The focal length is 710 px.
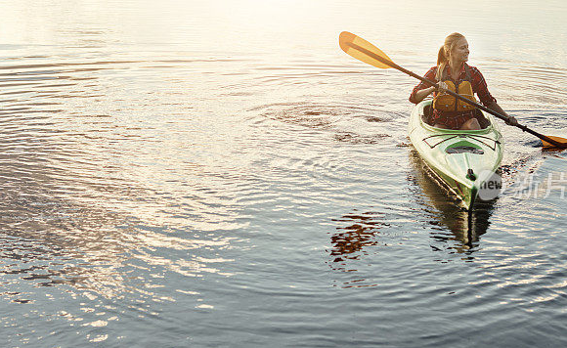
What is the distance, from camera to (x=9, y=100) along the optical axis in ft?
40.3

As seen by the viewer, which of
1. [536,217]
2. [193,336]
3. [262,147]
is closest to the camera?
[193,336]

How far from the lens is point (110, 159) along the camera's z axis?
910cm

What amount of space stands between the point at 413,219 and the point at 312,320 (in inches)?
98.5

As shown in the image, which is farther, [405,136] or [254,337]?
[405,136]

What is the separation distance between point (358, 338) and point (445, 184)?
3878 mm

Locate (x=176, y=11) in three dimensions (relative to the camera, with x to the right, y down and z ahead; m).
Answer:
(-3.89, -5.92, 26.09)

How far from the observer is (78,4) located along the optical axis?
88.2 feet

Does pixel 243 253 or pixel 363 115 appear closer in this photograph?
pixel 243 253

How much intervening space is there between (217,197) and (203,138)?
2538 mm

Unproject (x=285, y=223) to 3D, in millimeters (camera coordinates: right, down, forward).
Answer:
(26, 504, 7249)

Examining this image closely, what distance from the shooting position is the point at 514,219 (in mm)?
7464

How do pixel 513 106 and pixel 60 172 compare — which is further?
pixel 513 106

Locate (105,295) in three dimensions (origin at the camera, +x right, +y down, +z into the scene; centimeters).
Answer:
(-139, 95, 559)

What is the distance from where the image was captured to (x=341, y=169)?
29.6 feet

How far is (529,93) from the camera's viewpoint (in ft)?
45.4

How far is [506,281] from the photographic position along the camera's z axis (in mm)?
6041

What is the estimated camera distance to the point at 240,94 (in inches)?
522

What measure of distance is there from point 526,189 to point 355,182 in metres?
2.04

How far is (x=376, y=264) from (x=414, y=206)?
1.67 m

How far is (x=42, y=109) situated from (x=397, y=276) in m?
7.62

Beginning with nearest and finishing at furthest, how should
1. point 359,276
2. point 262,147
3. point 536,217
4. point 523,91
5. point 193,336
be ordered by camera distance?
point 193,336
point 359,276
point 536,217
point 262,147
point 523,91

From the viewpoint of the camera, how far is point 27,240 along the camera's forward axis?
659 centimetres
